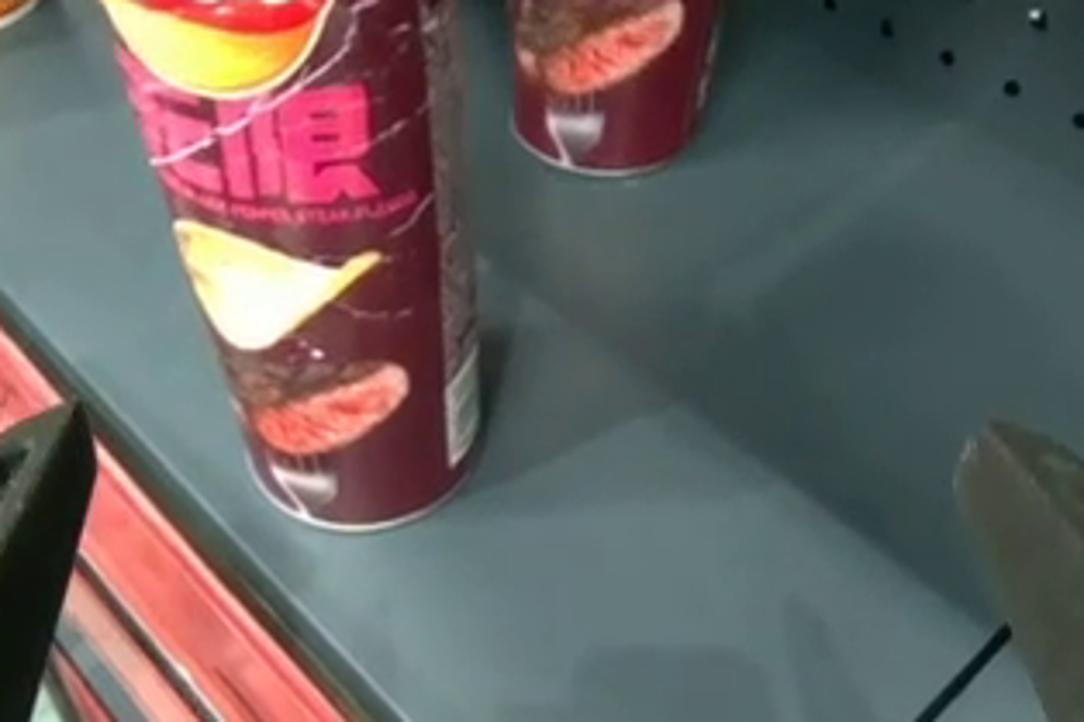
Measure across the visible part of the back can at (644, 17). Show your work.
Actual size ≈ 6.5 cm
Edge pixels: (512, 17), (719, 17)
Size in pixels = 719 − 512 = 207 px
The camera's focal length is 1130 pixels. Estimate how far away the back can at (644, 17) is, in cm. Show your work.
Depth = focal length × actual size ÷ size in pixels = 1130 × 6.5 ÷ 207 = 35.5 cm
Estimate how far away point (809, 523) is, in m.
0.310
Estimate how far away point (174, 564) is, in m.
0.326
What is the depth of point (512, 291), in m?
0.364
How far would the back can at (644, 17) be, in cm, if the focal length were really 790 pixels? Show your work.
Depth = focal length × actual size ÷ size in pixels = 790 × 6.5 ÷ 207 = 24.8 cm
